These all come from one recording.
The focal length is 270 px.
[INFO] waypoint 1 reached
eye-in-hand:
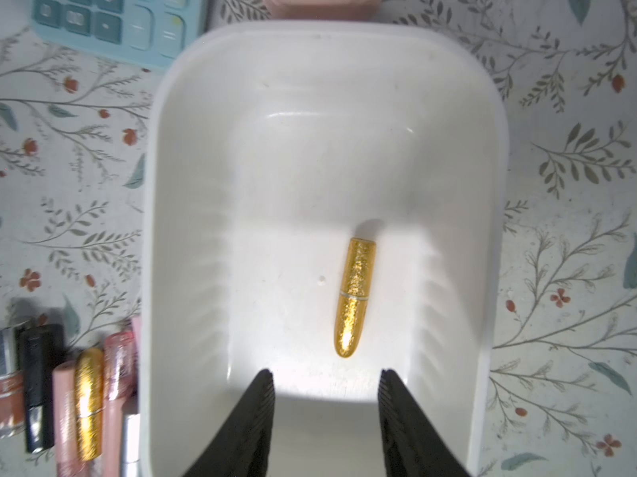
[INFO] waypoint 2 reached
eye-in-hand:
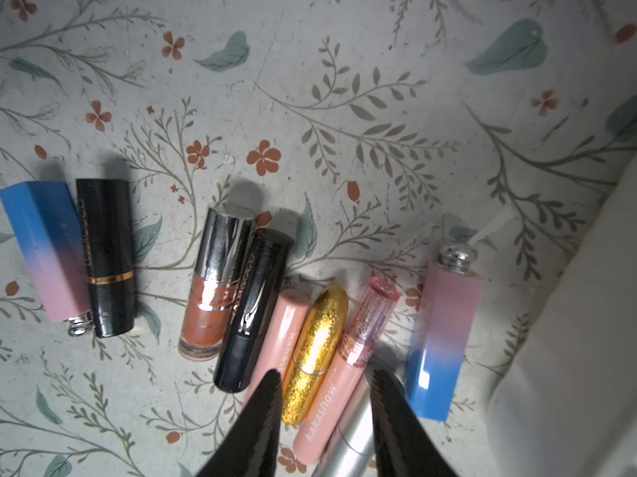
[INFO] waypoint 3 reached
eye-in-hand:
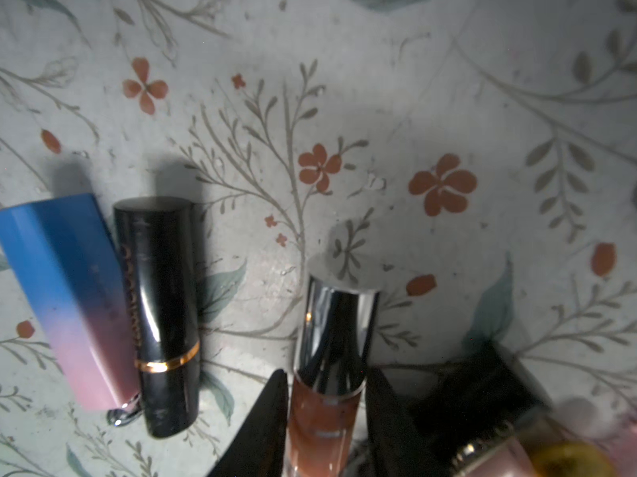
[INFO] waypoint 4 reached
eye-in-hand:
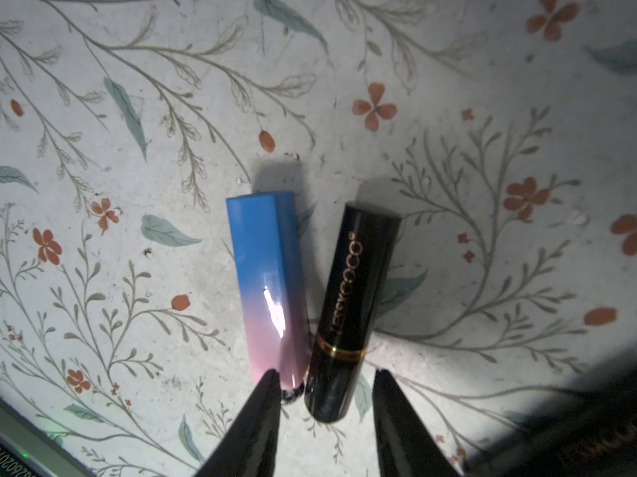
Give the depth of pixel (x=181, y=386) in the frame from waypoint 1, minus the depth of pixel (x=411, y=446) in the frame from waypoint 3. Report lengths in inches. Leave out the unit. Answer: 4.1
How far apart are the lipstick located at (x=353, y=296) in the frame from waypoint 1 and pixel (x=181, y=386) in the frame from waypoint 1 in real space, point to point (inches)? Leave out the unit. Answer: 4.5
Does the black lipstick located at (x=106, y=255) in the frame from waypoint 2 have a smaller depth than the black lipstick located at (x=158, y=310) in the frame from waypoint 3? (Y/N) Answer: N
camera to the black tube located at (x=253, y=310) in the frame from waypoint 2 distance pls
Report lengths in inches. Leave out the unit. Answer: 5.4
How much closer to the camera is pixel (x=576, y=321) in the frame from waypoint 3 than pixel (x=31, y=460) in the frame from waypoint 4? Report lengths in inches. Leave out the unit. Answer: 4.7
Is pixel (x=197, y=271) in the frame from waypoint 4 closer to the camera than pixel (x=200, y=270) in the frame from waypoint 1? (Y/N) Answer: Y
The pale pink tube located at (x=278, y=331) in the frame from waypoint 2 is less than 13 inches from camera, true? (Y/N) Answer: Y
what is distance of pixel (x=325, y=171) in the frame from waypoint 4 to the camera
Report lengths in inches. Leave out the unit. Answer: 3.9
